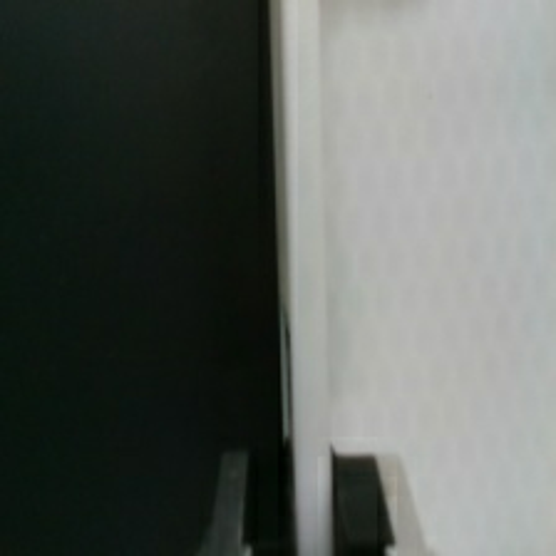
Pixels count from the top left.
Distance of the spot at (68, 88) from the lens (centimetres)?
~10.0 centimetres
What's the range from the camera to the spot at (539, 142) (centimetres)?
~11.9 centimetres
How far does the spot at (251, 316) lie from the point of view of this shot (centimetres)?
~10.9 centimetres
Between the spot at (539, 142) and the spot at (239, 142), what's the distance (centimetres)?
~9.0 centimetres
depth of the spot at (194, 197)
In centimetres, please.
~10.5 centimetres
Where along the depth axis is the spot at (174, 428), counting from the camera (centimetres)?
~10.7 centimetres
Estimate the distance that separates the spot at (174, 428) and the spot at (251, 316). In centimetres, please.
~2.7 centimetres
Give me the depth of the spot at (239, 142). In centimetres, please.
~10.7 centimetres
